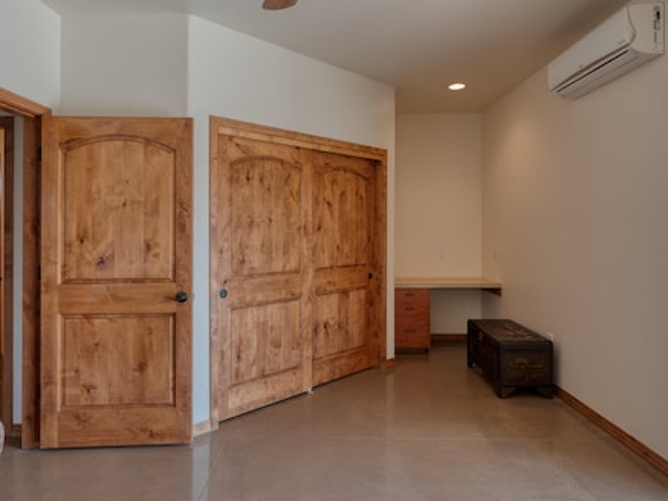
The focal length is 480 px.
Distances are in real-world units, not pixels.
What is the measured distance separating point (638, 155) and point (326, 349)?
2724mm

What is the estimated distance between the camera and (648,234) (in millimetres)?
2765

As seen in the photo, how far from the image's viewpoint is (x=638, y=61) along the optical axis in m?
2.73

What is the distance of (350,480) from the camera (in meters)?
2.57

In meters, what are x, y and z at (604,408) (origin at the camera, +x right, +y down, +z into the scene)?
(1.80, 1.05, 3.24)

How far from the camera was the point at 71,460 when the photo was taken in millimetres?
2773

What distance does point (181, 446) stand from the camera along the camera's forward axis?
9.72 feet

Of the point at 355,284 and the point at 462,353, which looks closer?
the point at 355,284

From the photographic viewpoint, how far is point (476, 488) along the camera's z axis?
2505mm

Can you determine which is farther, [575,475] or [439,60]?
[439,60]

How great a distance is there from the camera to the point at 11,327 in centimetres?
299

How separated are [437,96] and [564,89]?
1.71 metres

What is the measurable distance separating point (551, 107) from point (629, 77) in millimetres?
1010

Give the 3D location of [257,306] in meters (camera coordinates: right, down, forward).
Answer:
(-0.59, 0.42, 3.63)

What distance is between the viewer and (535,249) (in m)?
4.24

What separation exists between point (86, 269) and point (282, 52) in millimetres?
2137

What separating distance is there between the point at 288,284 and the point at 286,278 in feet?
0.17

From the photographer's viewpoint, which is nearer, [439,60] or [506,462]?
[506,462]

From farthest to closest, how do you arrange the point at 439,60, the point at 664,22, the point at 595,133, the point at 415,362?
1. the point at 415,362
2. the point at 439,60
3. the point at 595,133
4. the point at 664,22

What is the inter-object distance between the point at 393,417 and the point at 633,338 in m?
1.62

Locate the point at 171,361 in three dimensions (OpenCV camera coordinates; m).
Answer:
(-1.02, 0.69, 2.97)

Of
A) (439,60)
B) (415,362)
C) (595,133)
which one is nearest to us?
(595,133)

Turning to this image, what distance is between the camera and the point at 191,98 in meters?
3.09
